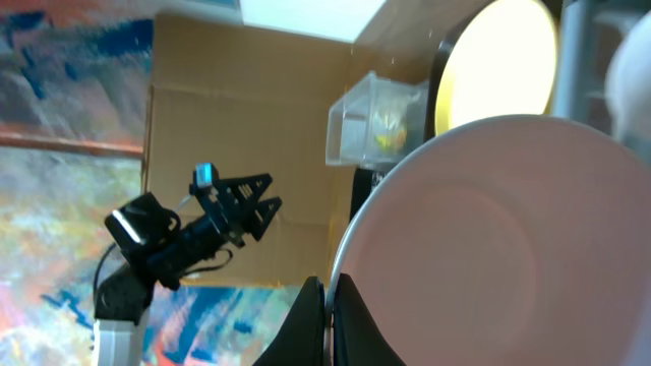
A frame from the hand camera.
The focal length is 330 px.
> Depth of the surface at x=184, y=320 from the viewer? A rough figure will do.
108 centimeters
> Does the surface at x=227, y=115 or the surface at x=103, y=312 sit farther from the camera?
the surface at x=227, y=115
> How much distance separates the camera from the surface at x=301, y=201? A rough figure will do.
109 centimeters
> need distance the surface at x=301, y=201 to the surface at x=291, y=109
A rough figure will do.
30 centimeters
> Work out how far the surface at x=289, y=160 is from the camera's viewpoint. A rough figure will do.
107 centimeters
